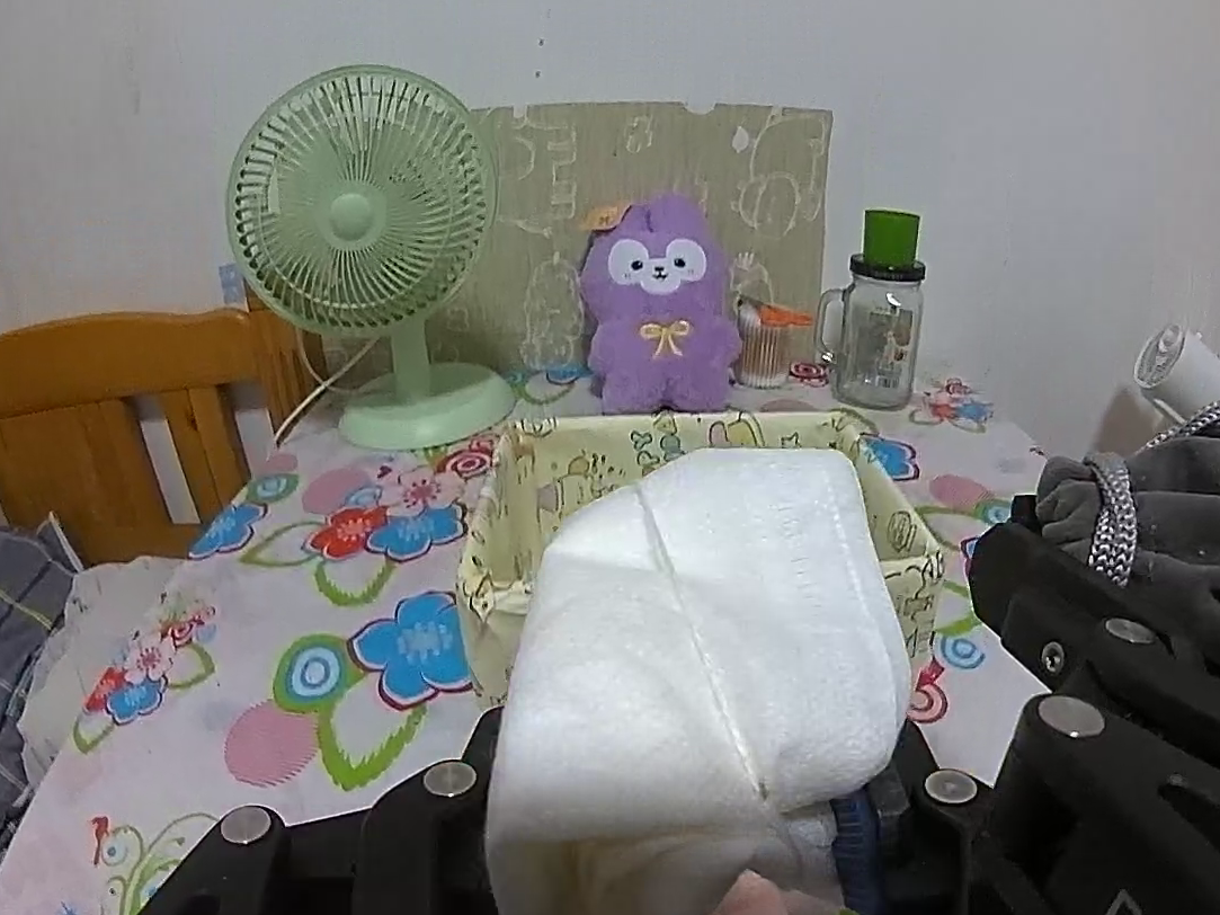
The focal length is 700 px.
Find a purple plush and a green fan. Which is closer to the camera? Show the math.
Purple plush: pixel (659, 276), depth ≈ 61.3 cm
Green fan: pixel (364, 185), depth ≈ 42.0 cm
Depths: 42.0 < 61.3
Closer to the camera: green fan
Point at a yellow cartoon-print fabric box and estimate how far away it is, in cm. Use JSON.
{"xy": [552, 464], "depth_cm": 38.5}
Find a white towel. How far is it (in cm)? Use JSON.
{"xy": [709, 678], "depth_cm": 8.0}
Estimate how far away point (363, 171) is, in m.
0.42
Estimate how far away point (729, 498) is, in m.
0.10
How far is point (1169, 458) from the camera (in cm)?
10.5
